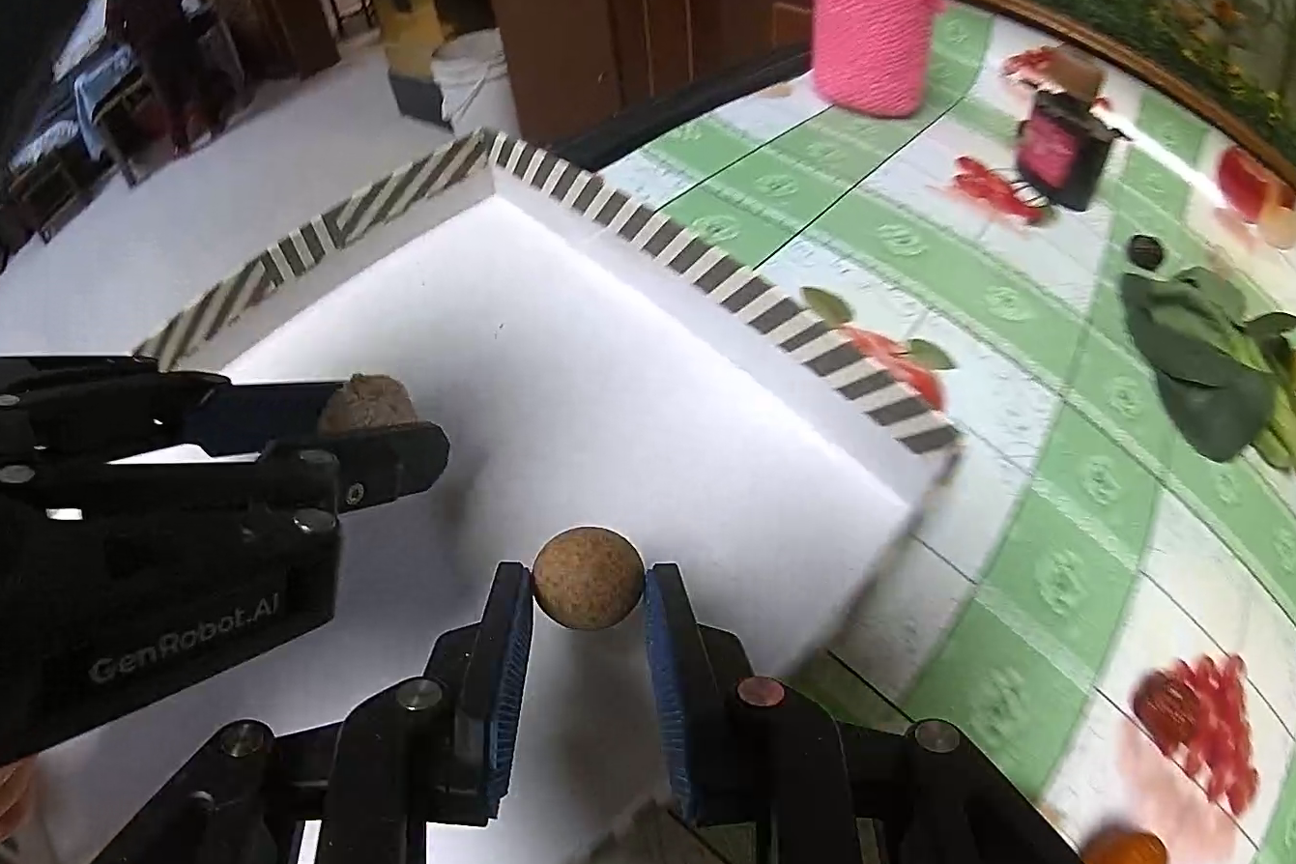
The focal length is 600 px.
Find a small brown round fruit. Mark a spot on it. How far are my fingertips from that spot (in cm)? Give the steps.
Where the fingertips would meet: pixel (588, 592), depth ≈ 12.9 cm
Small brown round fruit: pixel (586, 567), depth ≈ 11.6 cm
Ahead = object depth - fingertip depth = 11.6 - 12.9 = -1.3 cm
Right of the fingertips ≈ -0.1 cm
Down from the fingertips ≈ -0.9 cm
Total distance = √(ahead² + right² + down²) = √((-1.3)² + (-0.1)² + (-0.9)²) = 1.6 cm
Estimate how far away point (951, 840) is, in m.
0.044
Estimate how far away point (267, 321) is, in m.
0.217
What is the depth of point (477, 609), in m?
0.157
